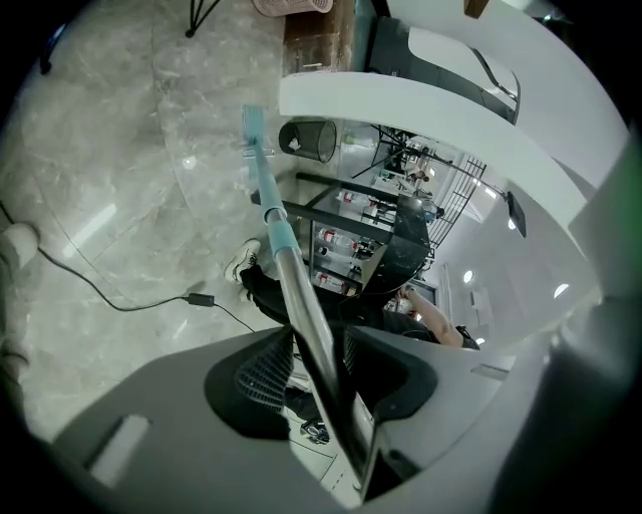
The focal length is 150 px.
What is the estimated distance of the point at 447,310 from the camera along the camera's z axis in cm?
492.8

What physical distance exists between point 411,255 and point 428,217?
1.355 ft

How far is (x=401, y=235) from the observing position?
51.8 cm

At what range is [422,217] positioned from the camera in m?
0.64

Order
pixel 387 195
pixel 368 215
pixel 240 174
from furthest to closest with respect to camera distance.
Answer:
pixel 368 215
pixel 387 195
pixel 240 174

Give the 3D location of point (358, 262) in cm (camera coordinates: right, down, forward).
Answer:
(27.9, 5.2, 108.3)

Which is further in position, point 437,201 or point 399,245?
point 437,201

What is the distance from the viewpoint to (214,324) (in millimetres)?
785

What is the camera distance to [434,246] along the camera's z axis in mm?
6507

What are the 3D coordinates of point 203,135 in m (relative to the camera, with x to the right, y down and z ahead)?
(-0.426, -0.438, 0.377)

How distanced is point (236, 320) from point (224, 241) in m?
0.65

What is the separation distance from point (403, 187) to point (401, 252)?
2.95 m

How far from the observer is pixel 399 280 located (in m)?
0.61

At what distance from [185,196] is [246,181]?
311 mm

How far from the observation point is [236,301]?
3.054 ft

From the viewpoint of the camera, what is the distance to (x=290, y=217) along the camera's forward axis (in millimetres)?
1177

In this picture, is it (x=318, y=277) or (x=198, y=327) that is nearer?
(x=198, y=327)
